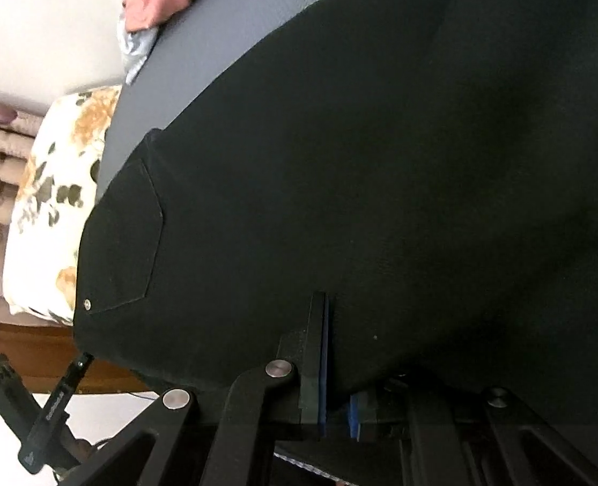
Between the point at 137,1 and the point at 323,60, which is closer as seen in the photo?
the point at 323,60

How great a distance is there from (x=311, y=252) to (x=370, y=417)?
90 millimetres

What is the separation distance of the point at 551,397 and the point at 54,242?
0.854 meters

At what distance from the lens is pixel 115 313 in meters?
0.254

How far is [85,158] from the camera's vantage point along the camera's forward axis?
64.5cm

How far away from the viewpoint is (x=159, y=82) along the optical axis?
416 mm

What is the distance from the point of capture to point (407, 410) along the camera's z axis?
2.72 inches

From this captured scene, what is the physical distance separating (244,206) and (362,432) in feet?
0.472

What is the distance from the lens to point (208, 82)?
0.283 metres

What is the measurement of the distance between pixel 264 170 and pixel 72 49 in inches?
34.38

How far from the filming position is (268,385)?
0.079 metres

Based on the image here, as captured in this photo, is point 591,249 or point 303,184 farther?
point 303,184

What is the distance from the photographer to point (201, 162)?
22.8cm

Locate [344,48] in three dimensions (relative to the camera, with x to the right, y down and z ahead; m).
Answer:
(0.021, -0.100, 0.147)

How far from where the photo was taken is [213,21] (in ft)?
1.037

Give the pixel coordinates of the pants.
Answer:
(442, 123)

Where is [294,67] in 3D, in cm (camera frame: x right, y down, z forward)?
(-0.5, -10.0, 17.1)
